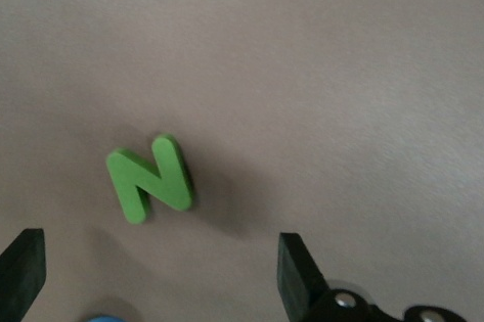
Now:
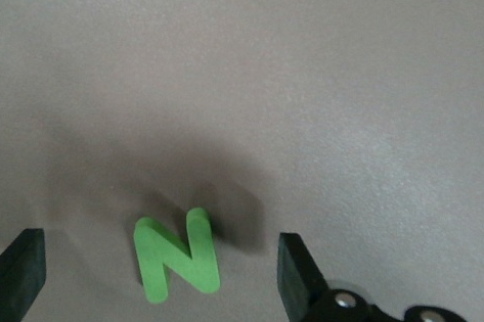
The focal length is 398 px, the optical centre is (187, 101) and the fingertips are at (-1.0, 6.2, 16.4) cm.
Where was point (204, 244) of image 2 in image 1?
[170, 163]
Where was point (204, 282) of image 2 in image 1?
[175, 200]
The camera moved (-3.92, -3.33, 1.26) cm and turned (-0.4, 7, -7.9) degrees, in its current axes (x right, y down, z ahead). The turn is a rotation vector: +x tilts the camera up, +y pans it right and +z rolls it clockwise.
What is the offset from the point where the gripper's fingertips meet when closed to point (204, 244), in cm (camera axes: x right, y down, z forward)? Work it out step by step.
In image 1: (170, 163)
Lens distortion: small
With the camera's turn undone = (170, 163) rotated by (0.4, -7, 7.9) degrees = (113, 155)
Shift in x = 113 − 204 = -91 px
Pixels from centre = 113 − 187 = -74 px
Depth = (focal length × move right − pixels from centre × move ahead) / shift = (398 × (-3.92) − (-74) × 1.26) / (-91) = (-1560.16 − (-93.24)) / (-91) = -1466.92 / (-91) = 16.1 cm
Right of the camera = (x − centre x) × depth / focal length = (204 − 187) × 16.1 / 398 = 0.7 cm
Down from the camera = (y − centre y) × depth / focal length = (244 − 101) × 16.1 / 398 = 5.8 cm
From the fingertips = (right, down, depth) − fingertips = (0.7, 5.8, 16.1) − (-1.0, 6.2, 16.4) = (1.7, -0.4, -0.3) cm
Is that point where the fingertips would close? yes
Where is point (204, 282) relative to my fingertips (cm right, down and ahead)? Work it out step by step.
In image 1: (175, 200)
Lens distortion: small
With the camera's turn undone = (175, 200) rotated by (0.4, -7, 7.9) degrees = (113, 192)
Shift in x = 113 − 204 = -91 px
Pixels from centre = 113 − 187 = -74 px
Depth = (focal length × move right − pixels from centre × move ahead) / shift = (398 × (-3.92) − (-74) × 1.26) / (-91) = (-1560.16 − (-93.24)) / (-91) = -1466.92 / (-91) = 16.1 cm
Right of the camera = (x − centre x) × depth / focal length = (204 − 187) × 16.1 / 398 = 0.7 cm
Down from the camera = (y − centre y) × depth / focal length = (282 − 101) × 16.1 / 398 = 7.3 cm
From the fingertips = (right, down, depth) − fingertips = (0.7, 7.3, 16.1) − (-1.0, 6.2, 16.4) = (1.7, 1.1, -0.3) cm
Is that point where the fingertips would close? maybe
